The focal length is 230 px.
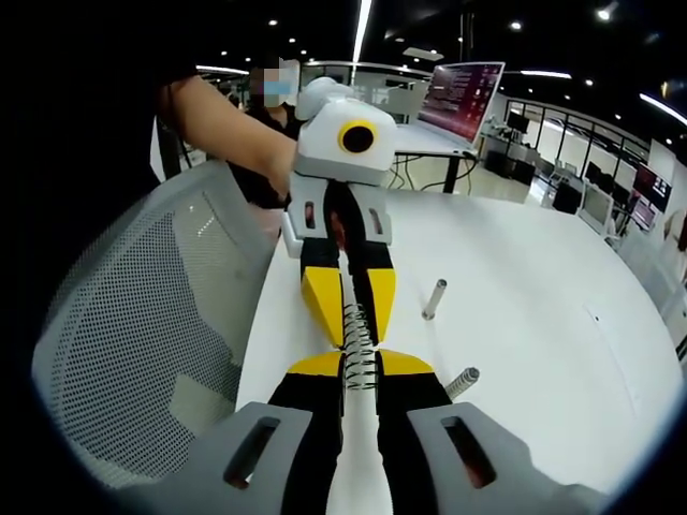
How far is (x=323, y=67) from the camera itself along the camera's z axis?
13.849ft

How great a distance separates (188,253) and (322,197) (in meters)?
0.165

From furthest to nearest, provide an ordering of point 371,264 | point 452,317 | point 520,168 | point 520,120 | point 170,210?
point 520,168, point 520,120, point 452,317, point 170,210, point 371,264

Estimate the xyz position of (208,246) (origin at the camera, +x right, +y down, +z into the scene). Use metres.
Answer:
(-0.172, -0.008, 0.232)

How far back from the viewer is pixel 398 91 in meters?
4.425

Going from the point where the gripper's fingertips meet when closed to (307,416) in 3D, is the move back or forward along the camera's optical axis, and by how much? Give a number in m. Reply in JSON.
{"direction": "back", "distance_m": 0.071}

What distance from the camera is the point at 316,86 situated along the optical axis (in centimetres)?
14.2

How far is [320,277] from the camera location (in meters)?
0.135

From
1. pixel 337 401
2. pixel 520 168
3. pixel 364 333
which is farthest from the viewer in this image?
pixel 520 168

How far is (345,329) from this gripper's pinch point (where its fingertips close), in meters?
0.019

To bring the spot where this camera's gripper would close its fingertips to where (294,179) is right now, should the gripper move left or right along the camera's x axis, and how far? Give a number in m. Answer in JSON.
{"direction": "left", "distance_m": 0.050}

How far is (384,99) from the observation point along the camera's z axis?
4.545 metres

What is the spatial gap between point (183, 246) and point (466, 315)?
1.152 ft

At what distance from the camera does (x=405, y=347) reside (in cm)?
23.1

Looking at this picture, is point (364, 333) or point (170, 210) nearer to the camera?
point (364, 333)

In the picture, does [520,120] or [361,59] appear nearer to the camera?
[520,120]

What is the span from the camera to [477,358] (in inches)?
8.44

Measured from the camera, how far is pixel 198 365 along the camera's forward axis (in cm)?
17.1

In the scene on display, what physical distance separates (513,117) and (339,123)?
16.738 feet

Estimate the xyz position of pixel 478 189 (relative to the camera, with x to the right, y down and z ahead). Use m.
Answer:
(1.976, -1.010, 3.136)

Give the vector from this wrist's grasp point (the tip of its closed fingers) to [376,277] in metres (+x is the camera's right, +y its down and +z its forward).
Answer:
(0.011, -0.046, 0.023)

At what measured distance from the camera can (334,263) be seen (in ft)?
0.470

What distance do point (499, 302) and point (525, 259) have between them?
0.570 feet

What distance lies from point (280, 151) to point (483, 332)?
1.082 ft

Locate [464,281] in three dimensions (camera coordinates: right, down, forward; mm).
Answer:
(169, 44, 318)

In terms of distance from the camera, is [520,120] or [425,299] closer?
[425,299]

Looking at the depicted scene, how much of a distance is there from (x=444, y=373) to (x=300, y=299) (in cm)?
19.3
